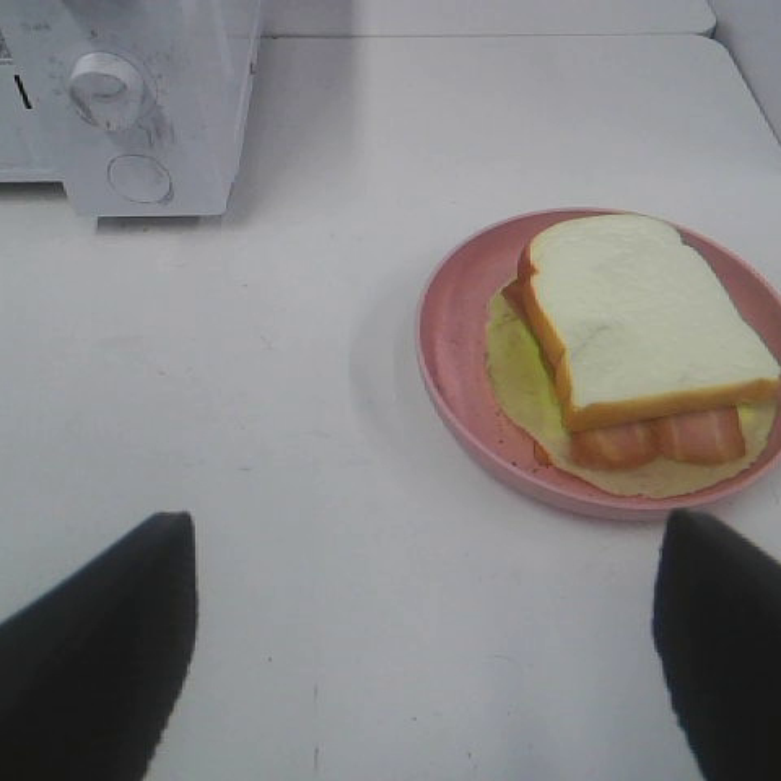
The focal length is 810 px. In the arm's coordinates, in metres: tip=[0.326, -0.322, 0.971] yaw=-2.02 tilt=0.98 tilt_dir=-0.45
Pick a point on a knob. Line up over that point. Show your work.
Knob: at (109, 93)
Going straight down, the gripper lands: below the picture
Offset right in the picture ≈ -0.157 m
Offset up in the picture ≈ 0.314 m
Picture right, in the arm's axes = (cos(yaw), sin(yaw)) = (cos(-2.02), sin(-2.02)) = (-0.434, -0.901)
Picture up, in the arm's axes = (-sin(yaw), cos(yaw)) = (0.901, -0.434)
Move = offset right · picture right + offset up · picture up = -0.157 · (-0.434, -0.901) + 0.314 · (0.901, -0.434) = (0.351, 0.005) m
Goal = tip + move = (0.326, -0.322) + (0.351, 0.005) = (0.677, -0.317) m
Distance to move = √(0.351² + 0.005²) = 0.351 m
Lined up to begin with (within 0.02 m)? 0.351 ≥ 0.02, so no
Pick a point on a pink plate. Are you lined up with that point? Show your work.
Pink plate: at (453, 309)
Going straight down, the gripper lands: below the picture
Offset right in the picture ≈ 0.023 m
Offset up in the picture ≈ 0.252 m
Picture right, in the arm's axes = (cos(yaw), sin(yaw)) = (cos(-2.02), sin(-2.02)) = (-0.434, -0.901)
Picture up, in the arm's axes = (-sin(yaw), cos(yaw)) = (0.901, -0.434)
Move = offset right · picture right + offset up · picture up = 0.023 · (-0.434, -0.901) + 0.252 · (0.901, -0.434) = (0.217, -0.130) m
Goal = tip + move = (0.326, -0.322) + (0.217, -0.130) = (0.543, -0.452) m
Distance to move = √(0.217² + (-0.130)²) = 0.253 m
Lined up (within 0.02 m)? 0.253 ≥ 0.02, so no
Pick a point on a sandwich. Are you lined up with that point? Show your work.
Sandwich: at (627, 362)
Going straight down, the gripper lands: below the picture
Offset right in the picture ≈ 0.104 m
Offset up in the picture ≈ 0.183 m
Picture right, in the arm's axes = (cos(yaw), sin(yaw)) = (cos(-2.02), sin(-2.02)) = (-0.434, -0.901)
Picture up, in the arm's axes = (-sin(yaw), cos(yaw)) = (0.901, -0.434)
Move = offset right · picture right + offset up · picture up = 0.104 · (-0.434, -0.901) + 0.183 · (0.901, -0.434) = (0.120, -0.173) m
Goal = tip + move = (0.326, -0.322) + (0.120, -0.173) = (0.446, -0.495) m
Distance to move = √(0.120² + (-0.173)²) = 0.211 m
Lined up (within 0.02 m)? 0.211 ≥ 0.02, so no
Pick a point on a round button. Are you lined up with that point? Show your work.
Round button: at (139, 178)
Going straight down, the gripper lands: below the picture
Offset right in the picture ≈ -0.162 m
Offset up in the picture ≈ 0.325 m
Picture right, in the arm's axes = (cos(yaw), sin(yaw)) = (cos(-2.02), sin(-2.02)) = (-0.434, -0.901)
Picture up, in the arm's axes = (-sin(yaw), cos(yaw)) = (0.901, -0.434)
Move = offset right · picture right + offset up · picture up = -0.162 · (-0.434, -0.901) + 0.325 · (0.901, -0.434) = (0.363, 0.005) m
Goal = tip + move = (0.326, -0.322) + (0.363, 0.005) = (0.689, -0.317) m
Distance to move = √(0.363² + 0.005²) = 0.363 m
Lined up (within 0.02 m)? 0.363 ≥ 0.02, so no
